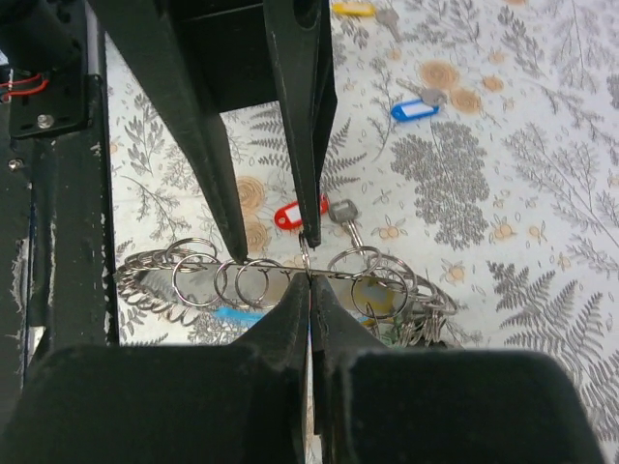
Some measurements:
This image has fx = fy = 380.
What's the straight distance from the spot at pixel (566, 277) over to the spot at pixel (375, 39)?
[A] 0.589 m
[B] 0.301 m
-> B
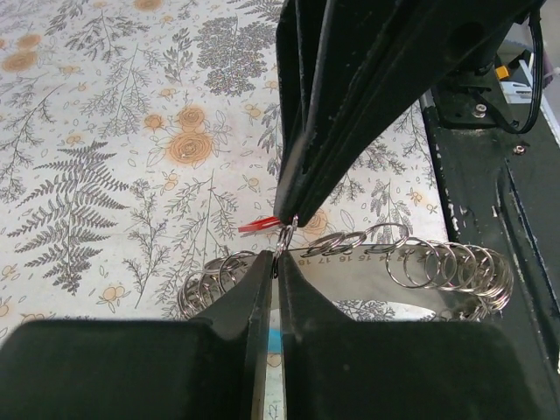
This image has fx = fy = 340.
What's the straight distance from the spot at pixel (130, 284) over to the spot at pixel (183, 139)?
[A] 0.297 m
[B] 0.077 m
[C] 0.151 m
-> C
